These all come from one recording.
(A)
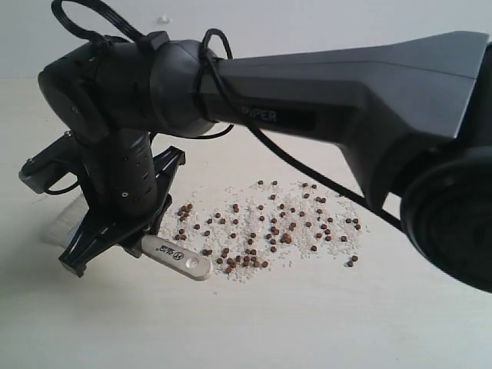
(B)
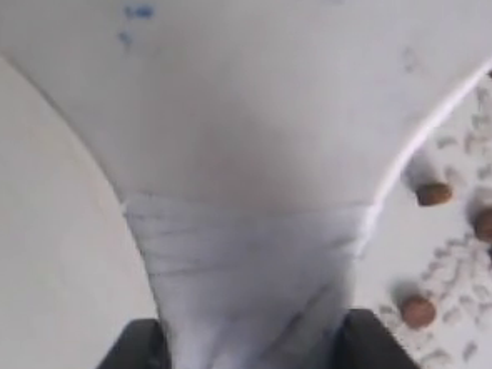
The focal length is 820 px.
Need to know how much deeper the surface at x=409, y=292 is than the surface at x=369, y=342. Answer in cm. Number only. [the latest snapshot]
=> 8.7
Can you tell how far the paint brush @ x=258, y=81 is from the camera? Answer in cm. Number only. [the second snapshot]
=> 10.4
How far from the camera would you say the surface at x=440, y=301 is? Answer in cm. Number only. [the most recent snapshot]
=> 19.3
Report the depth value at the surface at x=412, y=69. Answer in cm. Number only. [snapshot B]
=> 10.4
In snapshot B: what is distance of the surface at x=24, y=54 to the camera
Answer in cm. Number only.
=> 10.5
